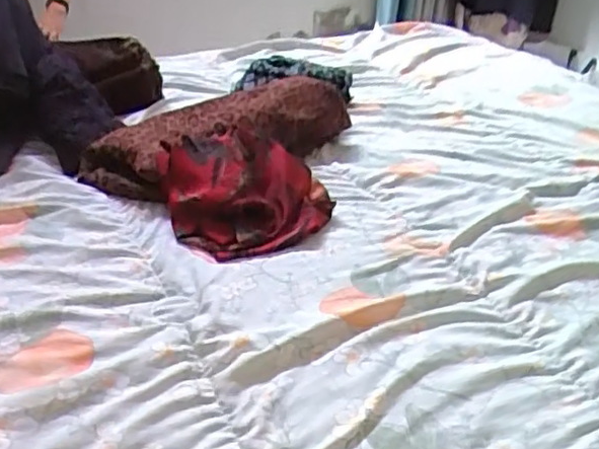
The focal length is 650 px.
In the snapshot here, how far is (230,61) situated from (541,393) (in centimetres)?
109.1

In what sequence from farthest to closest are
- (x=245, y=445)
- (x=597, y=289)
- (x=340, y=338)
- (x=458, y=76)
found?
(x=458, y=76)
(x=597, y=289)
(x=340, y=338)
(x=245, y=445)

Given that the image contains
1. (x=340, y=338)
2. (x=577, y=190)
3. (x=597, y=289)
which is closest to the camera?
(x=340, y=338)

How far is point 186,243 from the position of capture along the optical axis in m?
0.944

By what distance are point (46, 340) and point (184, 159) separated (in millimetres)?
368

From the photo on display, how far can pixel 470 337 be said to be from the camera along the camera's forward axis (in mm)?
812

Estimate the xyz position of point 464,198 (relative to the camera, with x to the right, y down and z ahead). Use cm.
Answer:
(27.5, -4.4, 107.8)

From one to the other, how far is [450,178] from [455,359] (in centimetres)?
42.6

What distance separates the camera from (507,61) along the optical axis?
1693 mm

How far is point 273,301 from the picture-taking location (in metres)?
0.864

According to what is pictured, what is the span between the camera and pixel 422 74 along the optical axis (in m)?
1.616

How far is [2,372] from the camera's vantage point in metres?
0.727

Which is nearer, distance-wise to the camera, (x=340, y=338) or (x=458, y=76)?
(x=340, y=338)

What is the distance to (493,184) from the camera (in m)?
1.120

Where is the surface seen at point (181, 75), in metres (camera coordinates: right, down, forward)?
(-0.274, -0.348, 1.547)

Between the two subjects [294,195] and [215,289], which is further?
[294,195]

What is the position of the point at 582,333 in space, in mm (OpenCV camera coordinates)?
(365, 141, 827)

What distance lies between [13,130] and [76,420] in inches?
26.95

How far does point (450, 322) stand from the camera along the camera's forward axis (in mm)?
835

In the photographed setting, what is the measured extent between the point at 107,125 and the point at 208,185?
357 mm

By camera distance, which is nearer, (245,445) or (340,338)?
(245,445)

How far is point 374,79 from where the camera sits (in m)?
1.573

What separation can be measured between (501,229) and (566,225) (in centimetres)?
12.0
